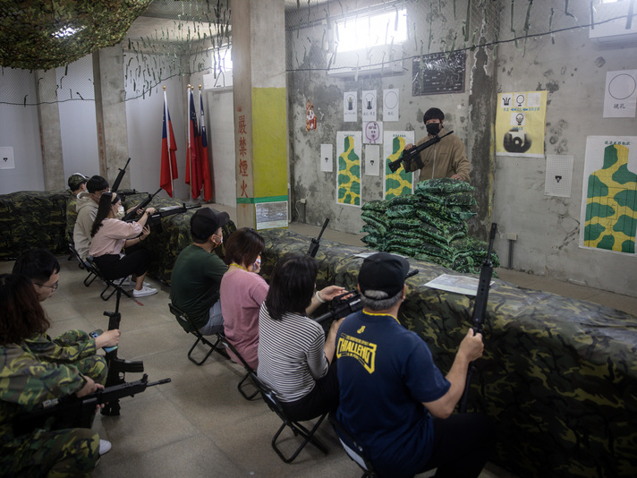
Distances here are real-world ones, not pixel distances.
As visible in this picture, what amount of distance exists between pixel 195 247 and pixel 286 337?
5.03 feet

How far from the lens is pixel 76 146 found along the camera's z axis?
11.8 m

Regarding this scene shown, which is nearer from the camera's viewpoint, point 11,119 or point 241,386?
point 241,386

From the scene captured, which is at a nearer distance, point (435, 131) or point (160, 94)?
point (435, 131)

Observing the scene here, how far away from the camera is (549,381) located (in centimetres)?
236

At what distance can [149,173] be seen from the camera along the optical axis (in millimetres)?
12900

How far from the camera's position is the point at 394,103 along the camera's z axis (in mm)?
7462

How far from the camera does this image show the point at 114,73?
9469mm

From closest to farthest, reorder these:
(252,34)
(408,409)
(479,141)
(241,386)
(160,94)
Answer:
(408,409) → (241,386) → (252,34) → (479,141) → (160,94)

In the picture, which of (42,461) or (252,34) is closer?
(42,461)

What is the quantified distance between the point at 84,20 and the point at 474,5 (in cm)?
476

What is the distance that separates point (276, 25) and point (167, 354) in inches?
128

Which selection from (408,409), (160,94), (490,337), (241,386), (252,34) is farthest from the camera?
(160,94)

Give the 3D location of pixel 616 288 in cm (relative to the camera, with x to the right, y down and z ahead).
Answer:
(305, 51, 531)

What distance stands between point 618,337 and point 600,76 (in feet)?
13.0

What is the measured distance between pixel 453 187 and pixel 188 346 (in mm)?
2631

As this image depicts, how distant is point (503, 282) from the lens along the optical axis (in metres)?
3.01

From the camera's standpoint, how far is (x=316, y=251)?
368 centimetres

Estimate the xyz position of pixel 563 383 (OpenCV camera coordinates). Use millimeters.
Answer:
(1084, 640, 2308)

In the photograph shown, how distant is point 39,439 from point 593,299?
16.0ft

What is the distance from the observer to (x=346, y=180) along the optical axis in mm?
8540

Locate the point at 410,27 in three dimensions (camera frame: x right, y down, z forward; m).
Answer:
(1.22, -2.81, 6.97)

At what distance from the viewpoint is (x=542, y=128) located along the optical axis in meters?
5.74
